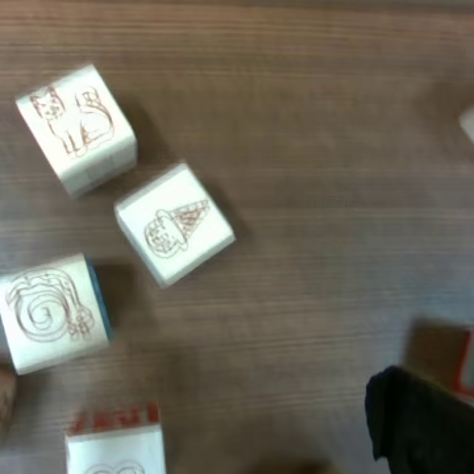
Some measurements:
Operator: How far ahead of the fingertips, in the direction they point, is the plain cube @ 50,304 (cm)? Return JSON.
Robot: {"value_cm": 4.2}
Operator: Lateral shift needed to align the end effector with the plain cube @ 50,304 (cm)? Return JSON. Positive means right.
Robot: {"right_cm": -4.3}
